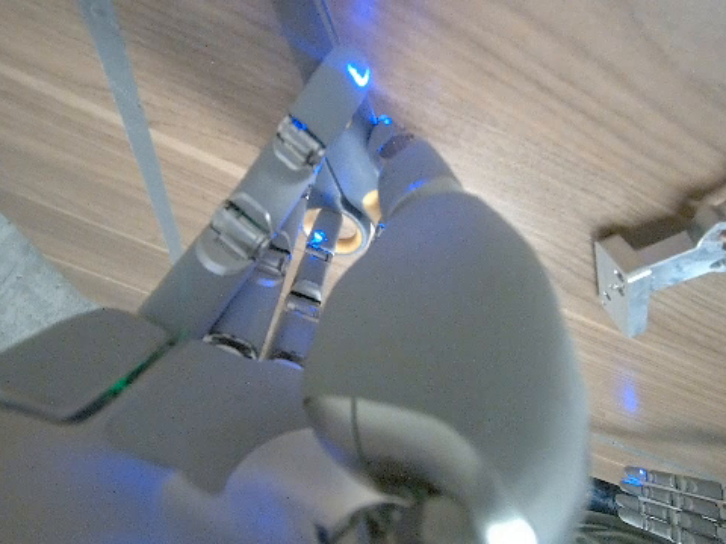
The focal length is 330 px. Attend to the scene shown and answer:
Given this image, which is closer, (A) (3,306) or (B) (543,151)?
(B) (543,151)

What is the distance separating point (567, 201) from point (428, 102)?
0.337 feet

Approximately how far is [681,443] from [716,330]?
35.9 centimetres

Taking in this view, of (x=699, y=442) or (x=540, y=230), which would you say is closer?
(x=540, y=230)

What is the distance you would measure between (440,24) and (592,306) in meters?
0.244

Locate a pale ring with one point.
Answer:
(347, 234)

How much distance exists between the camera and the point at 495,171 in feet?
0.657

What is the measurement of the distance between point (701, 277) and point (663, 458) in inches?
21.49

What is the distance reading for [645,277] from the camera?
0.658 feet

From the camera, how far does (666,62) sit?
0.462 ft

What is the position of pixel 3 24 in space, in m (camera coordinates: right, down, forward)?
(-0.210, -0.133, 0.190)

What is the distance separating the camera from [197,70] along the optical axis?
0.187 meters

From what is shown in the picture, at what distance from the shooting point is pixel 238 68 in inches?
7.12

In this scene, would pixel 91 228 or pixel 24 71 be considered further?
pixel 91 228

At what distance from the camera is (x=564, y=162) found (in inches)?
7.32

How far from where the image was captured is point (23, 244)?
44.9 cm

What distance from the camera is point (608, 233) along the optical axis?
0.718 ft

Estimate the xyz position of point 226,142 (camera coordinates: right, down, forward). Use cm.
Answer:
(-9.3, -8.1, 22.6)
